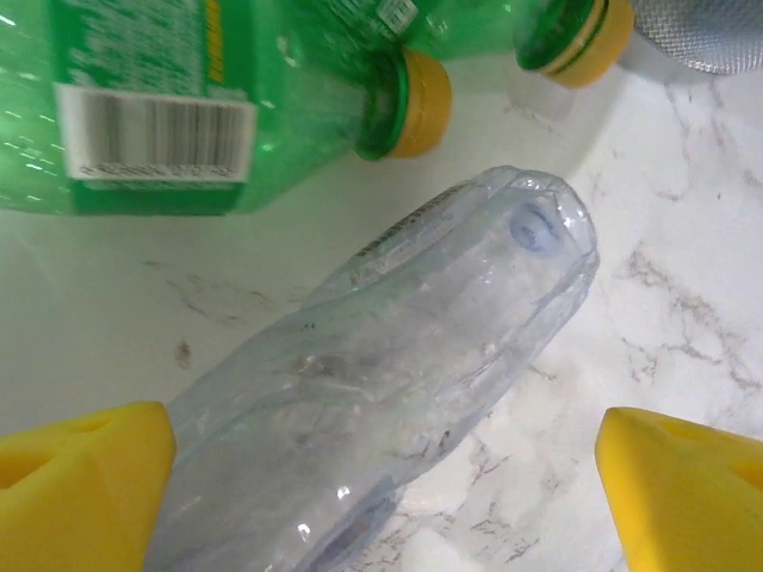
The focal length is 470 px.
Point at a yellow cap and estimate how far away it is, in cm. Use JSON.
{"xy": [430, 95], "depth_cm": 12.6}
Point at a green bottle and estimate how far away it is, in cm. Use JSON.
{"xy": [149, 106], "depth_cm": 7.9}
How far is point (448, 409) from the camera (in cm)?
16.2
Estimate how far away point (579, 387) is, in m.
0.196
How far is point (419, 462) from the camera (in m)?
0.157
